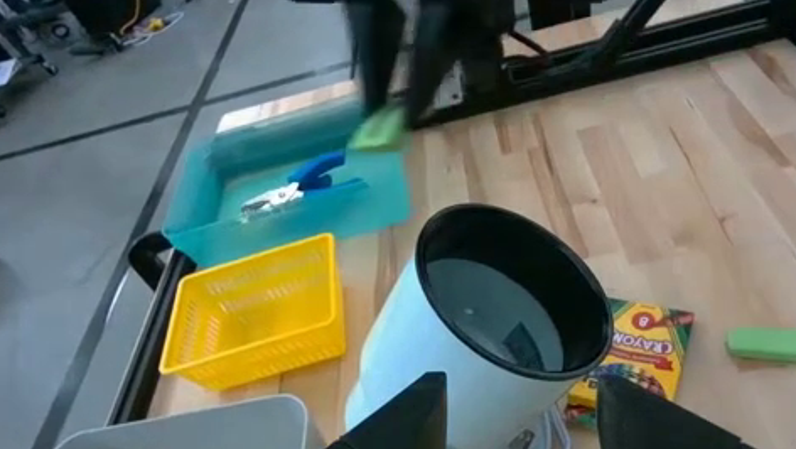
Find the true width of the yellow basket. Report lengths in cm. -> 17.3cm.
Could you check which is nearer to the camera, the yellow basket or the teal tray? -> The yellow basket.
